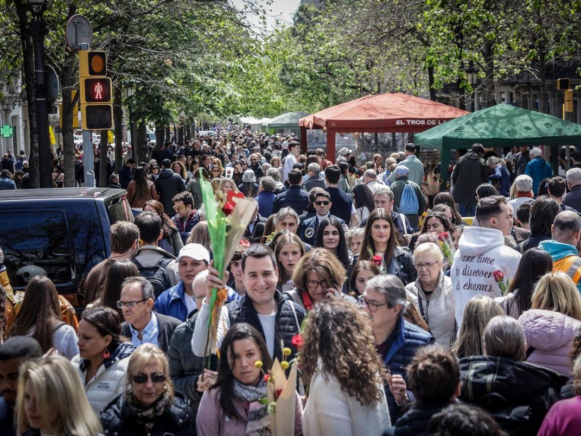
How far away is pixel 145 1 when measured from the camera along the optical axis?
19.3 meters

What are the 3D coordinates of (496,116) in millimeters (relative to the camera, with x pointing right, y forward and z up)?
(3958, 15802, 1953)

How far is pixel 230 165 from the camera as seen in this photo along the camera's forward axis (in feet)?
77.5

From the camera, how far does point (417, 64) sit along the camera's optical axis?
28.7 m

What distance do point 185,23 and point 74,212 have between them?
43.9ft

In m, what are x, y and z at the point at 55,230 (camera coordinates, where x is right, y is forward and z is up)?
(-2.12, 7.49, -0.11)

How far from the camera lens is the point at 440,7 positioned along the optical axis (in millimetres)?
19465

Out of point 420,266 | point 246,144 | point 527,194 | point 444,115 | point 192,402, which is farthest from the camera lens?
point 246,144

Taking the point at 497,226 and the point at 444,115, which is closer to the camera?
the point at 497,226

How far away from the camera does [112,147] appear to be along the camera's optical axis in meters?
36.9

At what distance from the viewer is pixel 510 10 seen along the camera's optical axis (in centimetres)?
2157

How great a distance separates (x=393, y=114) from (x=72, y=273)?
49.5 feet

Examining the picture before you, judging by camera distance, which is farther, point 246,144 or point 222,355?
point 246,144

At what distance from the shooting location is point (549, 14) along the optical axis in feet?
68.9

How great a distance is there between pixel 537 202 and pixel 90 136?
7381 millimetres

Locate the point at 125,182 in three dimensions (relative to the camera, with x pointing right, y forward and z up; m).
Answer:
(-4.01, 20.09, 0.87)

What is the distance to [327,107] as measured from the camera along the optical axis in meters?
47.5

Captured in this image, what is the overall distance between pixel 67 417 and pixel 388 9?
2304 cm

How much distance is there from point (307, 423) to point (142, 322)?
5.75ft

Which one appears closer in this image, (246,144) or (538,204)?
(538,204)

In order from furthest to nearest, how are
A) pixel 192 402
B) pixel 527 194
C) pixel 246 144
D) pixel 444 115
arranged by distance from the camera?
pixel 246 144 > pixel 444 115 > pixel 527 194 > pixel 192 402

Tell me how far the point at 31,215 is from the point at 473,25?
50.7 feet

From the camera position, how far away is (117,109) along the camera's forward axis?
27651 millimetres
